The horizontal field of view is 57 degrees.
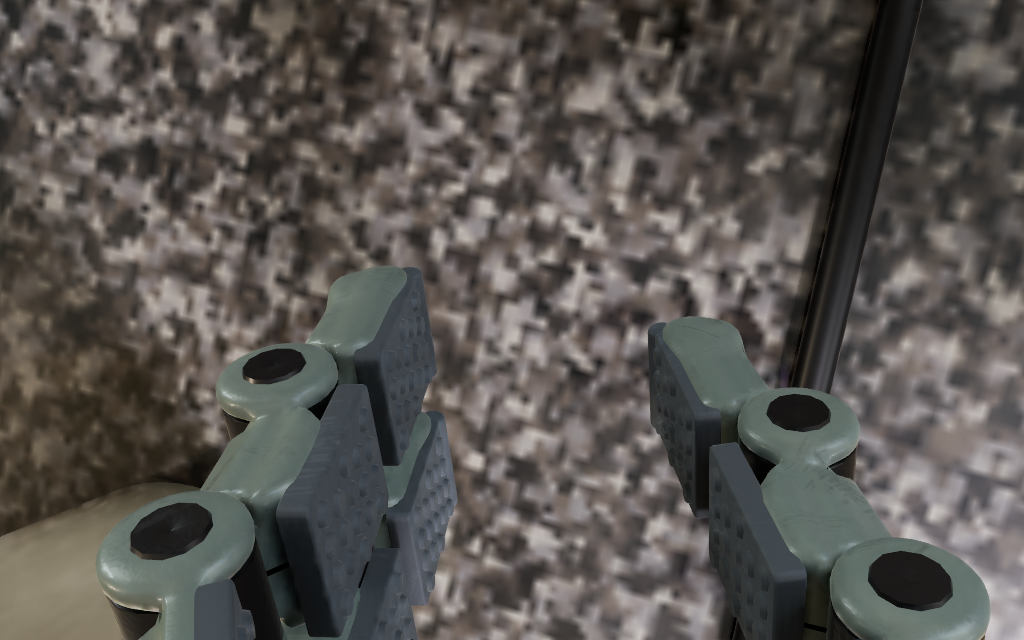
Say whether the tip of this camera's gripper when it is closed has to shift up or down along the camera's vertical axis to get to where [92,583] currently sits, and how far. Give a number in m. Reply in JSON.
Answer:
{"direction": "down", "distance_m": 0.048}

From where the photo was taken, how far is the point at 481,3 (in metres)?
0.26

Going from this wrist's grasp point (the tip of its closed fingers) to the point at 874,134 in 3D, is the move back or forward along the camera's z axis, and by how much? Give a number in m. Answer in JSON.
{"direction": "forward", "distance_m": 0.088}

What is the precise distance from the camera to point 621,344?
0.26m

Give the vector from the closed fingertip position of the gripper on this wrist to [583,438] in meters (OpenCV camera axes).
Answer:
(0.015, 0.020, 0.120)

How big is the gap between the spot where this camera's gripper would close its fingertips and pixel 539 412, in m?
0.12

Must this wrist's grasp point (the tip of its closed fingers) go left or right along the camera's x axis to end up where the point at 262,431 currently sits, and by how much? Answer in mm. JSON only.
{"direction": "left", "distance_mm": 34}

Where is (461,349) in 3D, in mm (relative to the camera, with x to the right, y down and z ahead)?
(-14, 8, 271)

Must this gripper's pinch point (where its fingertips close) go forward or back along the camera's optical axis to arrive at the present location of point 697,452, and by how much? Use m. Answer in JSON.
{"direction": "back", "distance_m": 0.018}

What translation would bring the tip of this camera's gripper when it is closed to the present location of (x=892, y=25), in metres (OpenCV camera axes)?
(0.087, -0.085, 0.085)

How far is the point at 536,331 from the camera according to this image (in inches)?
10.46

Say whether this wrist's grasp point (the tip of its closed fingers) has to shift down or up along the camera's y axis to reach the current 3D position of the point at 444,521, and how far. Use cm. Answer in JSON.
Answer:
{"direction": "down", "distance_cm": 1.9}

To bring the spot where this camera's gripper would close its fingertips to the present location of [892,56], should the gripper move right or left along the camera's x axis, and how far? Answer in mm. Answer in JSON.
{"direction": "right", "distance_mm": 87}

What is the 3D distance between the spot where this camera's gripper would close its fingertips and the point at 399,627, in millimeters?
39

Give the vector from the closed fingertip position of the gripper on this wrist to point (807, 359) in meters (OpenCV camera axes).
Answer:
(0.070, -0.003, 0.097)

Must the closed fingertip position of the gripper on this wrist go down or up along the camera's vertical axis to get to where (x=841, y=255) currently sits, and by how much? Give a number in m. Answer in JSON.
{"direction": "up", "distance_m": 0.030}

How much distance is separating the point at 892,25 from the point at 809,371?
8.7cm

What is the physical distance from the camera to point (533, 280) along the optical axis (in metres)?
0.27

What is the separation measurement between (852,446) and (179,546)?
7.8cm
